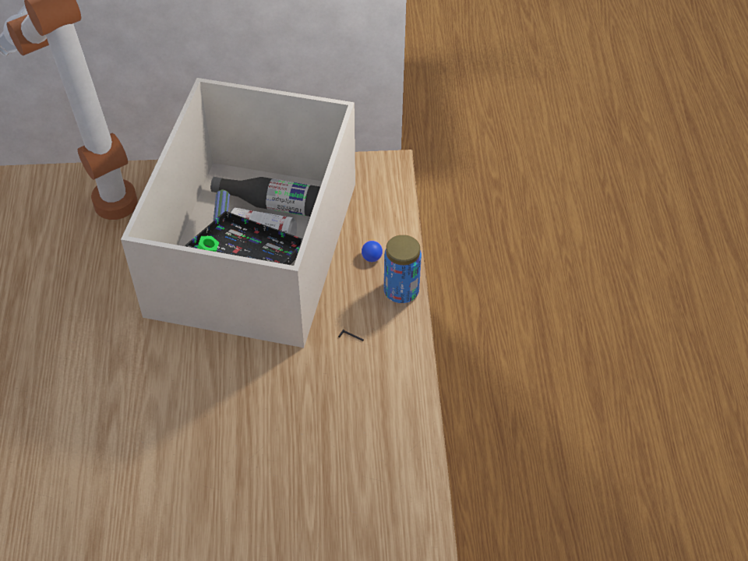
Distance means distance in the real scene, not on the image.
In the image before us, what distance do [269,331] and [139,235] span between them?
277mm

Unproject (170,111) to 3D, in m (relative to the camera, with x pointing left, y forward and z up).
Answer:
(0.477, 2.558, 0.397)

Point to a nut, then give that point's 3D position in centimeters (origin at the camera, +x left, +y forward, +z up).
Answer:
(209, 242), at (28.5, 188.9, 6.5)

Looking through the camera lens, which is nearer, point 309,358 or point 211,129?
point 309,358

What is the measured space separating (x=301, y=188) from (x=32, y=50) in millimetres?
551

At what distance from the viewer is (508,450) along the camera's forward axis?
2.80m

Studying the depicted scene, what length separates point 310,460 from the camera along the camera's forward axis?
5.881ft

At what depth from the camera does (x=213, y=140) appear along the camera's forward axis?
214.3 centimetres

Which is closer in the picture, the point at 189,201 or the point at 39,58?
the point at 189,201

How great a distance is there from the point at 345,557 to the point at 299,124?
815mm

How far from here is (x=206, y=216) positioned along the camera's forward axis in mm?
2108

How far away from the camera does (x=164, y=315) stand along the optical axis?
194.4cm

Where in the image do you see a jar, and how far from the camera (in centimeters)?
(402, 269), 190.2 centimeters

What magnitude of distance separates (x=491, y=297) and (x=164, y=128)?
1049mm

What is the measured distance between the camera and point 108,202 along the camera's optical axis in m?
2.09

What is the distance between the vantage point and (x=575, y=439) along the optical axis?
281.9cm

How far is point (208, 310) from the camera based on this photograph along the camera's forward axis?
1901 mm

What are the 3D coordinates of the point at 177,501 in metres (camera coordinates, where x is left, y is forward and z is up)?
(0.315, 1.746, -0.353)

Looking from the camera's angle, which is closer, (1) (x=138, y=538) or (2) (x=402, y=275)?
(1) (x=138, y=538)
